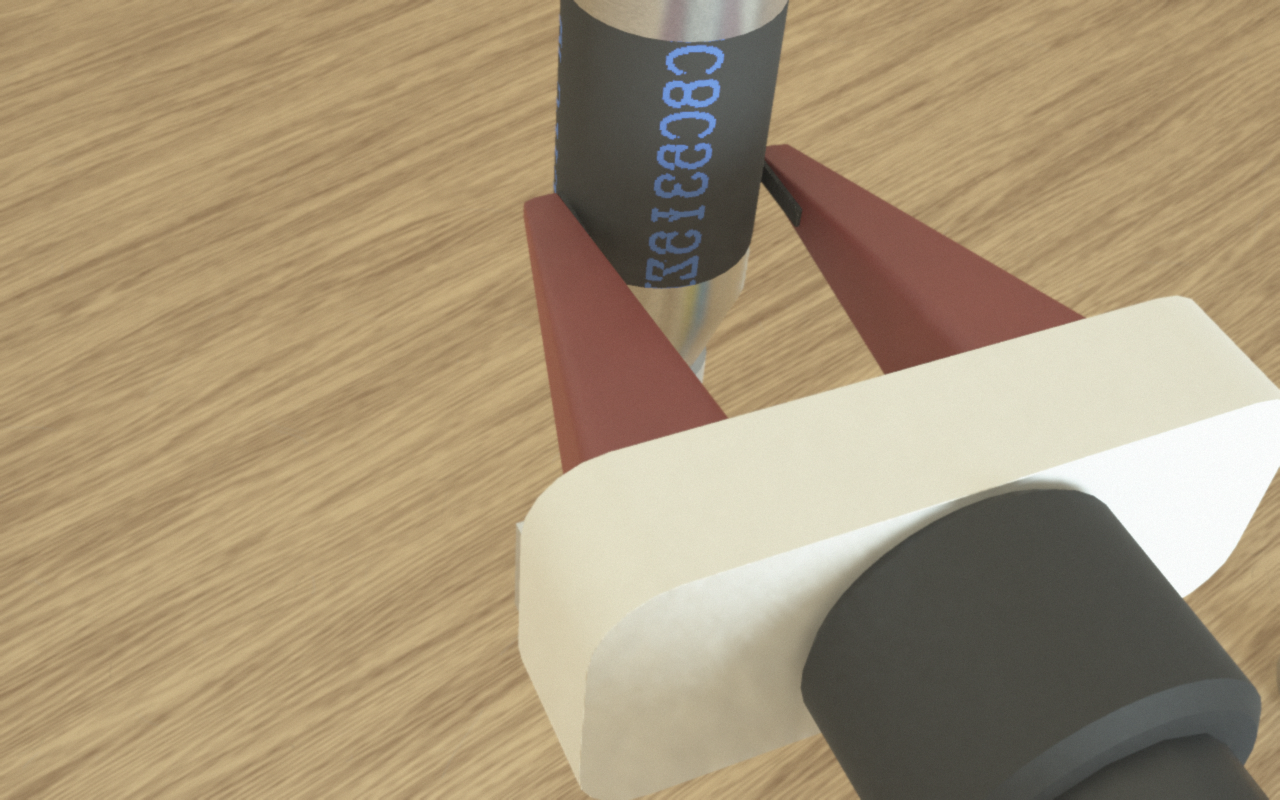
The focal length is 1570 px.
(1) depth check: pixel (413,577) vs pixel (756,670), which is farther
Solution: Pixel (413,577).
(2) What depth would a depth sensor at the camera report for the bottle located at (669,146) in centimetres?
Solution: Roughly 29.2 centimeters.
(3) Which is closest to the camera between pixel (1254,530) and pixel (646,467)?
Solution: Pixel (646,467).
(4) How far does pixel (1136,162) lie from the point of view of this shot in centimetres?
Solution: Roughly 87.1 centimeters.
